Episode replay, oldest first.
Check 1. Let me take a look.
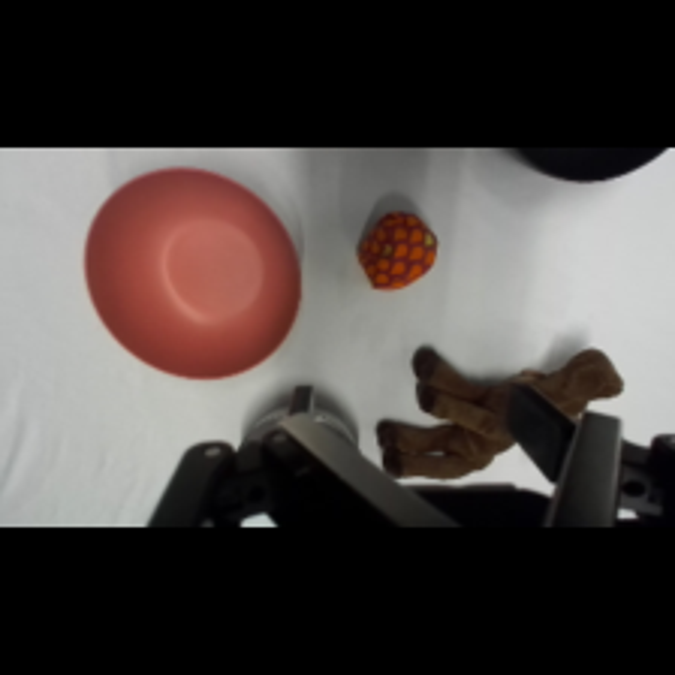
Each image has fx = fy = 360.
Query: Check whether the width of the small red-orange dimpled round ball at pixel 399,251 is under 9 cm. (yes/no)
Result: Yes.
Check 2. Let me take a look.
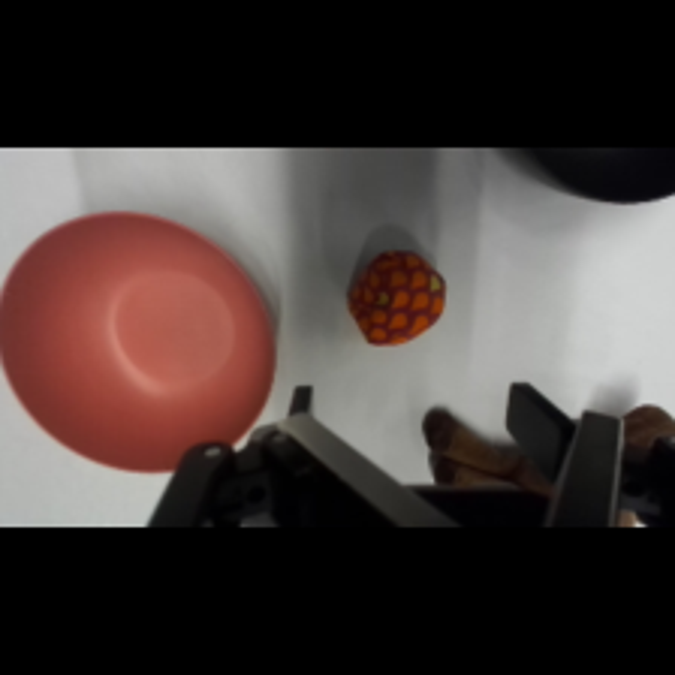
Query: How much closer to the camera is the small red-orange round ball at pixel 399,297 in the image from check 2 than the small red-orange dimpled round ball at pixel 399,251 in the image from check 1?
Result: 6.6 cm.
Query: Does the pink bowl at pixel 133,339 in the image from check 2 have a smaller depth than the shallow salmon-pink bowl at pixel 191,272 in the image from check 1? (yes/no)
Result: Yes.
